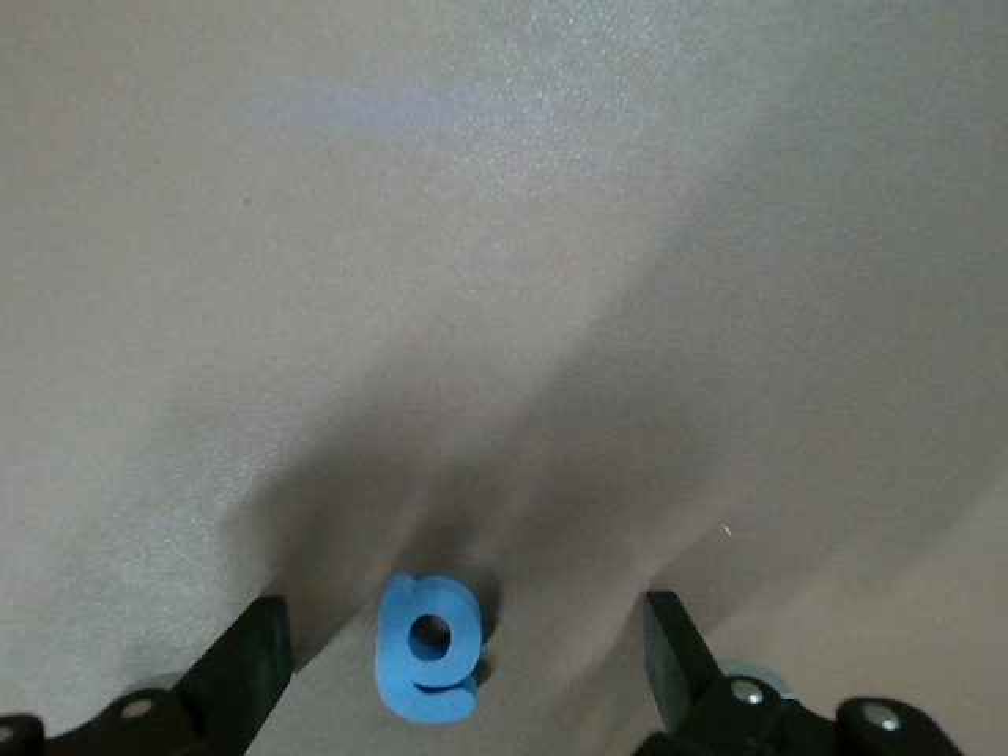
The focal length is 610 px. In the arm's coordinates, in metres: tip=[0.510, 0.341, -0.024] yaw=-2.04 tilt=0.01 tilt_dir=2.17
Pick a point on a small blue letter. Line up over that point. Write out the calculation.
Small blue letter: at (426, 678)
Where the gripper would land: (467, 602)
Offset right in the image ≈ -0.008 m
Offset up in the image ≈ -0.006 m
Image right, in the arm's axes = (cos(yaw), sin(yaw)) = (cos(-2.04), sin(-2.04)) = (-0.452, -0.892)
Image up, in the arm's axes = (-sin(yaw), cos(yaw)) = (0.892, -0.452)
Move = offset right × image right + offset up × image up = -0.008 × (-0.452, -0.892) + (-0.006) × (0.892, -0.452) = (-0.002, 0.010) m
Goal = tip + move = (0.510, 0.341) + (-0.002, 0.010) = (0.508, 0.351) m
Length of the move = √((-0.002)² + 0.010²) = 0.010 m
Lined up already (within 0.02 m)? 0.010 < 0.02, so yes
